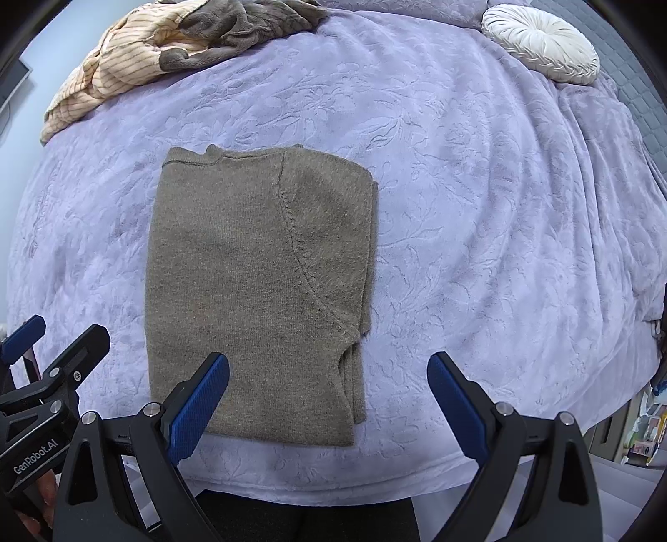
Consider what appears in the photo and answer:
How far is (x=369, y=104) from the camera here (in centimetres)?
28.0

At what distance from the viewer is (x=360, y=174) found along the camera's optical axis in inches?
9.08

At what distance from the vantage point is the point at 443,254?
24.9 cm

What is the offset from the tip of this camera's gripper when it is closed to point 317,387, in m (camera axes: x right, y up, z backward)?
(-0.010, -0.044, -0.064)

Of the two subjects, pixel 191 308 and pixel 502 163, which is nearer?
pixel 191 308

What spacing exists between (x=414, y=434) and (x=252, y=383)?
15.2 centimetres

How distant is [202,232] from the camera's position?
21.0cm

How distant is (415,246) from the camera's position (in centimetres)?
25.0

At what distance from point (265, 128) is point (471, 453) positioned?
0.35 metres

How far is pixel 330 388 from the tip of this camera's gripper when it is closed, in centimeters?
7.5

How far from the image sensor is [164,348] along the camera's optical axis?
195 millimetres

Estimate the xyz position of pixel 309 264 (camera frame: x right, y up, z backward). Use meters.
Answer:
(-0.015, 0.017, -0.209)

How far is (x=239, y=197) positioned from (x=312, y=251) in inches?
3.52

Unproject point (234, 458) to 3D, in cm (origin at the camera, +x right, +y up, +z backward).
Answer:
(-9.0, -16.8, -19.8)

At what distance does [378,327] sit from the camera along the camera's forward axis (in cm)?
23.4

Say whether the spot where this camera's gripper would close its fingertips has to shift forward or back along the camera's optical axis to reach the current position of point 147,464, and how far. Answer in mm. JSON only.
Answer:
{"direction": "back", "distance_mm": 89}

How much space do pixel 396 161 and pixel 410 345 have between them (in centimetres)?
20.3

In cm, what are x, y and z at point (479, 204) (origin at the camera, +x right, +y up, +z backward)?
(18.1, 9.7, -26.0)

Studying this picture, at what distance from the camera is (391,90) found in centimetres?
28.5

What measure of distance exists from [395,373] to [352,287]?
8.8 cm

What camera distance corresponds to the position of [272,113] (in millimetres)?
278

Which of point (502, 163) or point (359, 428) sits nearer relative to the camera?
point (359, 428)

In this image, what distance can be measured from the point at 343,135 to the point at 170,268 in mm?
240

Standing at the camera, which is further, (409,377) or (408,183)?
(408,183)

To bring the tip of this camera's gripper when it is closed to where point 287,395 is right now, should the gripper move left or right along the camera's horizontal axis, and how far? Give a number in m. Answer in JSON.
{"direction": "left", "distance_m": 0.033}
